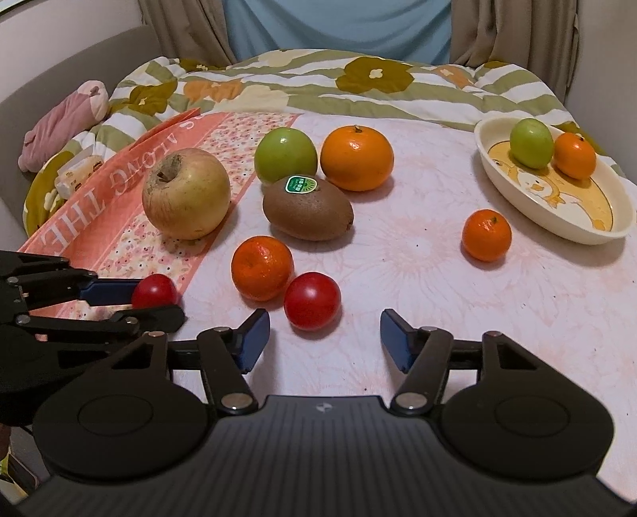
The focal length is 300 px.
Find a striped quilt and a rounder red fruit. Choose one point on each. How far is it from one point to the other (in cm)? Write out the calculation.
Striped quilt: pixel (293, 81), depth ≈ 89.7 cm
Rounder red fruit: pixel (313, 297), depth ≈ 15.8 cm
Offset across the image ≈ 59.4 cm
Depth offset = 89.7 - 15.8 = 73.9 cm
Distance = sqrt(offset across the image^2 + depth offset^2) = sqrt(59.4^2 + 73.9^2) = 94.8 cm
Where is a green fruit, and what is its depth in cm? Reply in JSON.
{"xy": [532, 140], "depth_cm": 23.0}
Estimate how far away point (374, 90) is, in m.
0.791
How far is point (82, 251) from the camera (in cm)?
20.9
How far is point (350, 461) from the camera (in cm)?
4.1
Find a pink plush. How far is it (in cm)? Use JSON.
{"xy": [84, 106], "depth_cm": 65.5}
